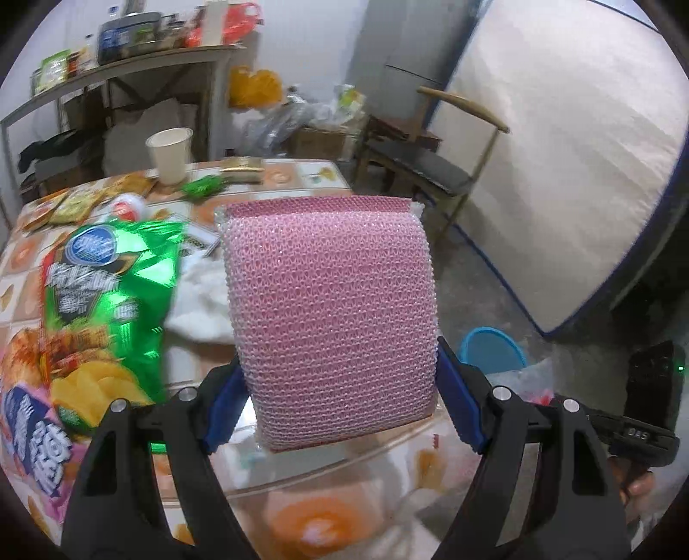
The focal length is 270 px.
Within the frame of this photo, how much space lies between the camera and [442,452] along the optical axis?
182 mm

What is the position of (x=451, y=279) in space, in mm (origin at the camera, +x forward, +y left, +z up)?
(1143, -479, -22)

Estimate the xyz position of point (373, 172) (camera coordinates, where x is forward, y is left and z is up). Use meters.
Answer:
(1.719, -0.191, 0.700)

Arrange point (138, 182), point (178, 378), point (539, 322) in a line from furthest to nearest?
point (539, 322) > point (138, 182) > point (178, 378)

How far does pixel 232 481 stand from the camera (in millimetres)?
134

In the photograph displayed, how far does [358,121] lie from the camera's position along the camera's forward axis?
1567mm

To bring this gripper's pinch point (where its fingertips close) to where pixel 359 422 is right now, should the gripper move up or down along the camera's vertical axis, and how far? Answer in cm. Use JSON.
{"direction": "down", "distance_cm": 2.2}

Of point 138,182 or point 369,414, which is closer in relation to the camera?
point 369,414

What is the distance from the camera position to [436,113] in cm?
149.4

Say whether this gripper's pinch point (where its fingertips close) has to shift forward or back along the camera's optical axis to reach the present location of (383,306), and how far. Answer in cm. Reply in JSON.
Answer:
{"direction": "back", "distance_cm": 3.5}

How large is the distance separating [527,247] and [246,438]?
1351 mm

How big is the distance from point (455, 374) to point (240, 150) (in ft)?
5.326

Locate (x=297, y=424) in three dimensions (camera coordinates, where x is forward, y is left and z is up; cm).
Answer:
(8.7, 1.9, -5.7)

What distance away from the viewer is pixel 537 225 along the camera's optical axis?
39.71 inches

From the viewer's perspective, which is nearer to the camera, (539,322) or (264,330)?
(264,330)

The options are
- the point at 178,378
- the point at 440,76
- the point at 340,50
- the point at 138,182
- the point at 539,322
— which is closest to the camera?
the point at 178,378

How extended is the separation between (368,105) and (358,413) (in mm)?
1831

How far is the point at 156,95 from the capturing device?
107.0 centimetres

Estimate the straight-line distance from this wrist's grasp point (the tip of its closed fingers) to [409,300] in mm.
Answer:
47

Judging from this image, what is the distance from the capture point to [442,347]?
10.1 centimetres

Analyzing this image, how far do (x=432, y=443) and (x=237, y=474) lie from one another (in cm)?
16.2

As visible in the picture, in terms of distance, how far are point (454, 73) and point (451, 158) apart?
2.119 feet

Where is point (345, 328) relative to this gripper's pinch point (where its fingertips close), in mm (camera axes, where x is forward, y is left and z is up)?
(-40, 0, 16)

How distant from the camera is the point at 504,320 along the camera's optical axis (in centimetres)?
103.9

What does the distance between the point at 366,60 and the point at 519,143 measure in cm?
124.0

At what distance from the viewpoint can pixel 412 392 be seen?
3.75 inches
